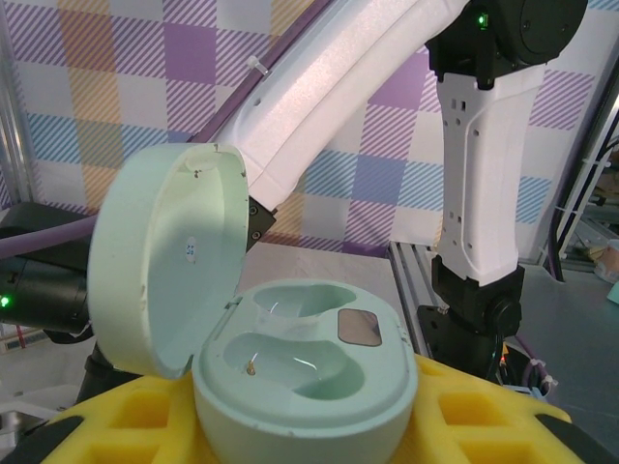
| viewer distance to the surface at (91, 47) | 64.1 cm |
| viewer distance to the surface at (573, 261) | 74.5 cm |
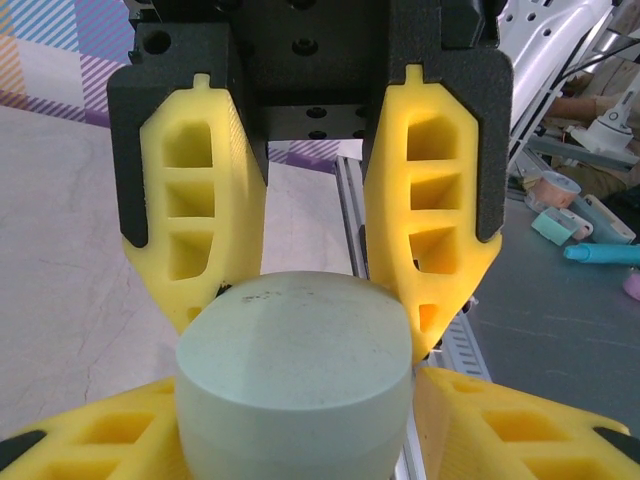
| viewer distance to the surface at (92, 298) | 36.4 cm |
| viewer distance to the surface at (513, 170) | 85.8 cm |
